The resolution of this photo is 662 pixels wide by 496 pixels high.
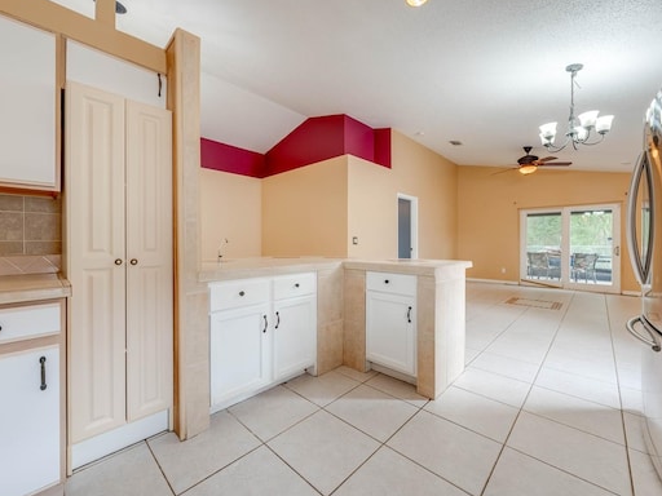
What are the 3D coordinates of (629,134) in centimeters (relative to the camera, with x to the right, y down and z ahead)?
(413, -159, 440)

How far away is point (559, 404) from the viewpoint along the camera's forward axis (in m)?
2.21

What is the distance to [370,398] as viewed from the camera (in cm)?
220

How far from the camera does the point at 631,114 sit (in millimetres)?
3750

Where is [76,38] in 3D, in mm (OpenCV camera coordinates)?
(-1339, -1103, 1411)

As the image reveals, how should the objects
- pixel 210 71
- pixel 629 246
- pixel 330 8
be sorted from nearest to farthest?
pixel 629 246 → pixel 330 8 → pixel 210 71

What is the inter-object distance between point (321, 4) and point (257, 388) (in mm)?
2826

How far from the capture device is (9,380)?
108 cm

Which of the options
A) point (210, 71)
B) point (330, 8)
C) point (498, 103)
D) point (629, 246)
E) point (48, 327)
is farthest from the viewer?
point (498, 103)

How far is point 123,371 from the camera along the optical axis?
1.50 metres

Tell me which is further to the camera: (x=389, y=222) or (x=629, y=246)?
(x=389, y=222)

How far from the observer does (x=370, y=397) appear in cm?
222

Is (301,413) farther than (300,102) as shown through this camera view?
No

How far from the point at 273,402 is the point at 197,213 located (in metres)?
1.44

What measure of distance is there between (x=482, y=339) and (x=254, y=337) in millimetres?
2793

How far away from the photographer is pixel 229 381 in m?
1.92

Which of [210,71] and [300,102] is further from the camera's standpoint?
[300,102]

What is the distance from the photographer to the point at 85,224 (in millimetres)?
1383

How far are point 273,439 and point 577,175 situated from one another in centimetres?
829

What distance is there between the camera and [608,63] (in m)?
2.70

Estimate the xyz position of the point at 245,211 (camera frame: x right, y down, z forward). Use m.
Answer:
(-1.47, -0.62, 4.75)

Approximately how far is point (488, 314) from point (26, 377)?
16.9 feet

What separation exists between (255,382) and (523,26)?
10.8 feet
